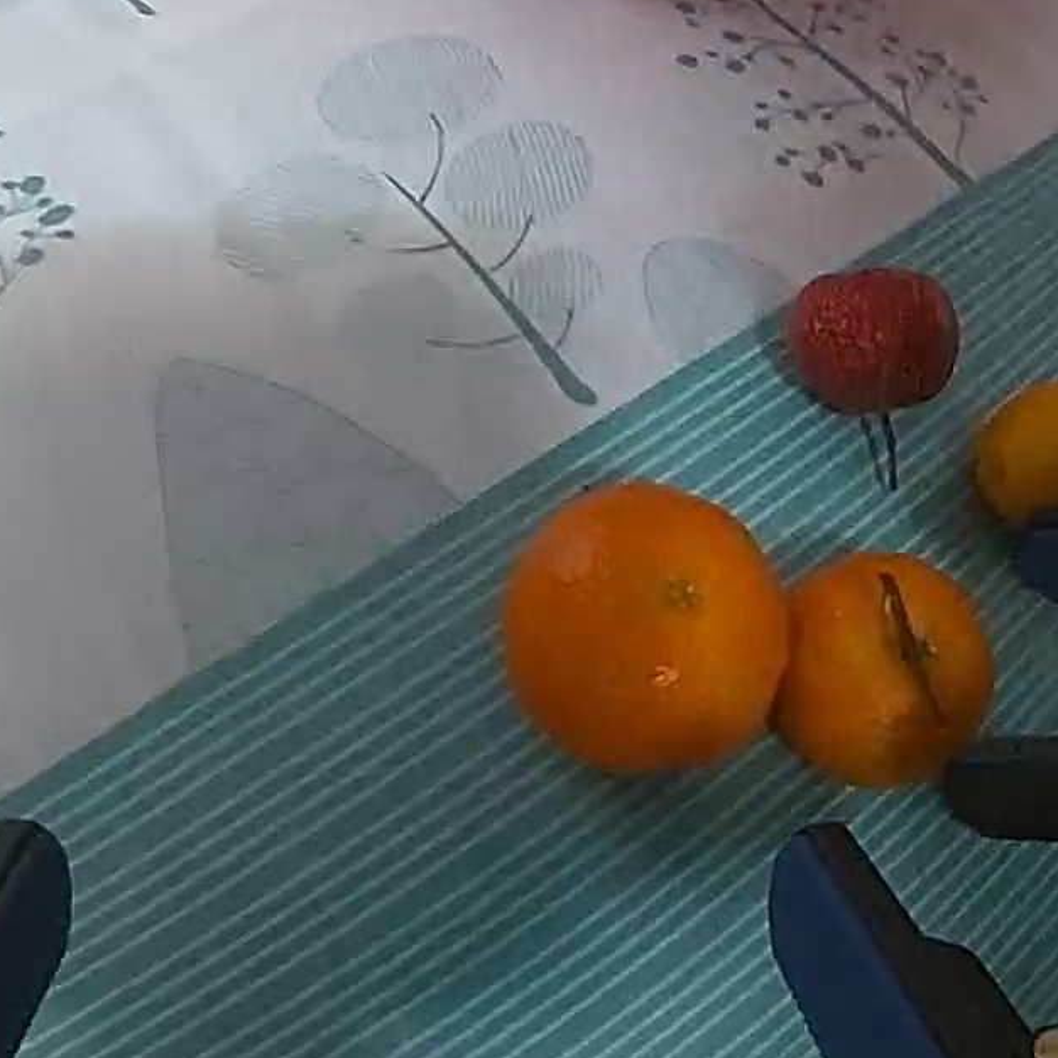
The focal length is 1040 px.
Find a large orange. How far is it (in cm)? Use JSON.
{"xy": [643, 617], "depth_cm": 14.6}
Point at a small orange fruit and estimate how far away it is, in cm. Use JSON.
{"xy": [886, 687], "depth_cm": 14.7}
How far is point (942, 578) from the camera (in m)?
0.157
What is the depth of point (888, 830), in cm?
17.1
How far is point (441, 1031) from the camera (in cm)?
15.8
